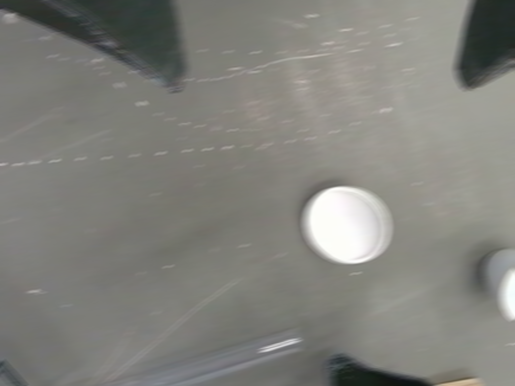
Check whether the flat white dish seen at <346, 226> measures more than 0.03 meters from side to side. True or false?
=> True.
